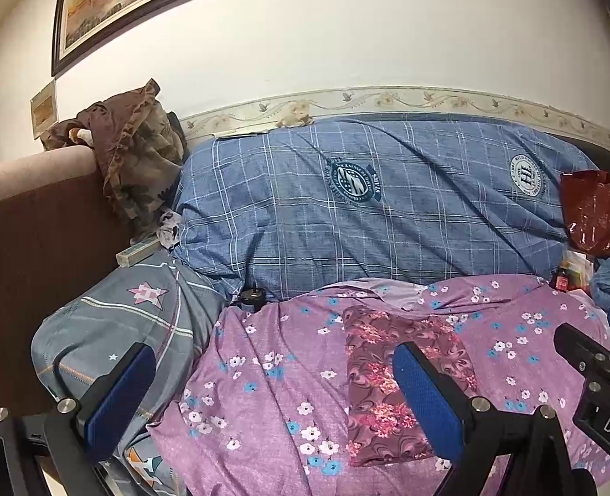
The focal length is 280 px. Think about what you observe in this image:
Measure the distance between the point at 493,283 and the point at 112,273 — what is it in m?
0.978

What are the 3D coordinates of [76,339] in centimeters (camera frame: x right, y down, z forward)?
(-40.6, 16.1, 36.1)

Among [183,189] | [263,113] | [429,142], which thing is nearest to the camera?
[429,142]

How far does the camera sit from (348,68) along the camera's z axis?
82.5cm

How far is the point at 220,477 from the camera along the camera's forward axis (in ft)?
0.856

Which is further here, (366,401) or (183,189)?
(183,189)

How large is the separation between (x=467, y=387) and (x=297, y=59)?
40.64 inches

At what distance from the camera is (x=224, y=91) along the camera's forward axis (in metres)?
0.889

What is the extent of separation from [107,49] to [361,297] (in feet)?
4.918

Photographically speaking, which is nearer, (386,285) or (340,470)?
(340,470)

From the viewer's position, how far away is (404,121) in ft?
2.332

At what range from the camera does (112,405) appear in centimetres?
6.4

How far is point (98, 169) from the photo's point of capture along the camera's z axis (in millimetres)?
585

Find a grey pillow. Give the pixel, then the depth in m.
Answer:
(124, 329), 0.437 m

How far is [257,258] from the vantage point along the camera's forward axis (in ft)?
2.342

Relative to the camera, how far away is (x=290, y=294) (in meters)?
0.710

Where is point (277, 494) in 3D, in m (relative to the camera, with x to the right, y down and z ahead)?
(-0.023, 0.306, 0.249)

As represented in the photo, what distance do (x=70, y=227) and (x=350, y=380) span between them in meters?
0.677

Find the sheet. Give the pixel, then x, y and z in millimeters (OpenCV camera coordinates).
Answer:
[270,398], at (-50, 233, 391)
